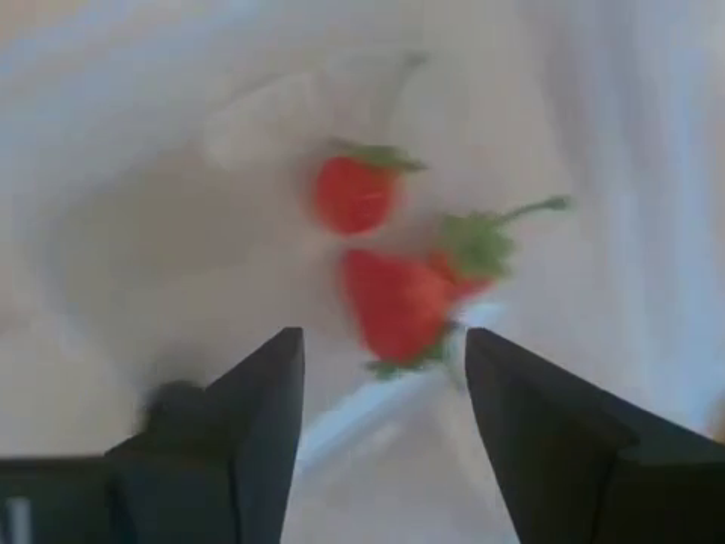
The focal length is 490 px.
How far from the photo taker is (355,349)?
0.555ft

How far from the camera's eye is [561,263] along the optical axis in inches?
7.86

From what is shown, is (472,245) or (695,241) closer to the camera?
(472,245)

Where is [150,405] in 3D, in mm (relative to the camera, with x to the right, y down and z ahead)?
(-62, 39, 144)

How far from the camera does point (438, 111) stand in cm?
15.6

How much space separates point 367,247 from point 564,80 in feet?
0.30

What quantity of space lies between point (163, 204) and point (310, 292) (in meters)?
0.05

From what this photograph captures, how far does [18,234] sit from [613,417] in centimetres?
13.1

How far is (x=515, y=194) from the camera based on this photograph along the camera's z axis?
179mm

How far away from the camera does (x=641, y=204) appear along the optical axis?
209mm

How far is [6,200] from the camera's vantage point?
115 millimetres

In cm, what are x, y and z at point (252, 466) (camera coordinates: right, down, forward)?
(-1.4, 2.5, 6.4)

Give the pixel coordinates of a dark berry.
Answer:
(177, 405)

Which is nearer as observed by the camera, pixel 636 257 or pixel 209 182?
pixel 209 182

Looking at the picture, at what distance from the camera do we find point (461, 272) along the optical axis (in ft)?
0.58

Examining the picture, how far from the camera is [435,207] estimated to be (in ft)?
0.54

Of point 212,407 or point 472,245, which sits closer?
point 212,407

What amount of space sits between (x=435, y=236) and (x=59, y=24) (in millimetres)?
119
